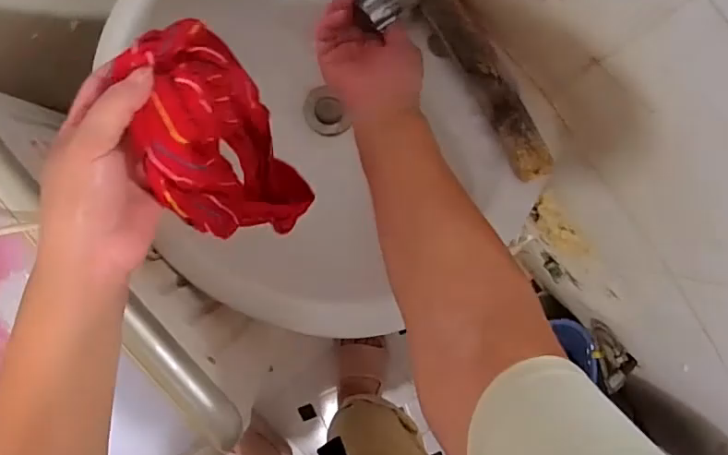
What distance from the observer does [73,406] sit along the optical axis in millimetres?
247

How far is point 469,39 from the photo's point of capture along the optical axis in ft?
1.71

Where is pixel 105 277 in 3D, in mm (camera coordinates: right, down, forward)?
(-130, 24, 264)

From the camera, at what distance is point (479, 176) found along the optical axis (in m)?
0.56

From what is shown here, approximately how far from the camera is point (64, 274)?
24.9 centimetres

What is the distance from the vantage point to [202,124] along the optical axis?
303mm

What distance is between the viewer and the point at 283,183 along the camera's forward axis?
53.1 centimetres

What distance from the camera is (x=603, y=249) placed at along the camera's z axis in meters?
0.73

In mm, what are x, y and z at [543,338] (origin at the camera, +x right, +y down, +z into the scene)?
(120, 67, 354)

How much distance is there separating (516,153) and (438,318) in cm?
25.2

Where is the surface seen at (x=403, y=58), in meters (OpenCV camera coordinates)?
(0.038, -0.140, 0.464)

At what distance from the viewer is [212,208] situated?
37.4 centimetres

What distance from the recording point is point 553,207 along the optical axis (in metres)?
0.78
